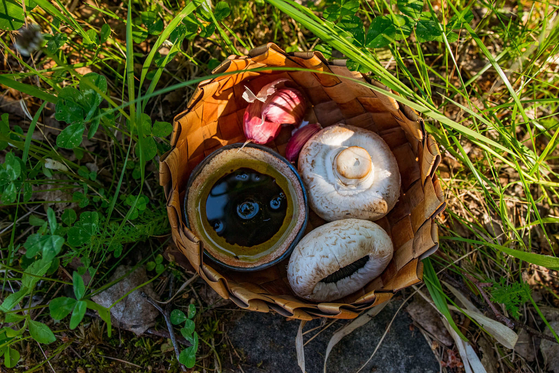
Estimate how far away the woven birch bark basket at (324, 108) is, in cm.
36.3
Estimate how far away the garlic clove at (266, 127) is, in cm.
37.7
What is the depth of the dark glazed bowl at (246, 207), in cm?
36.9
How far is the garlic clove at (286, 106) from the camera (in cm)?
37.6
